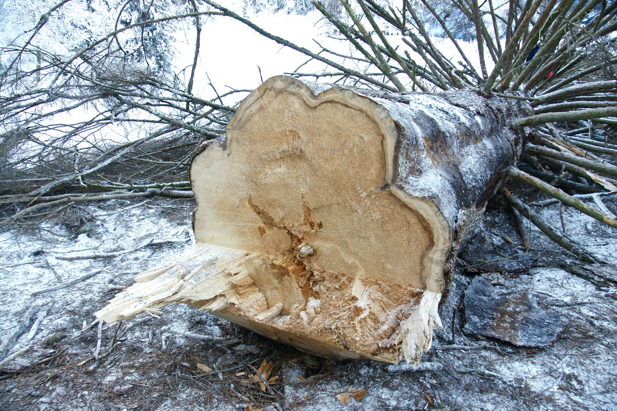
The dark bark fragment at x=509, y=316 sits 4.7 feet from the camera.
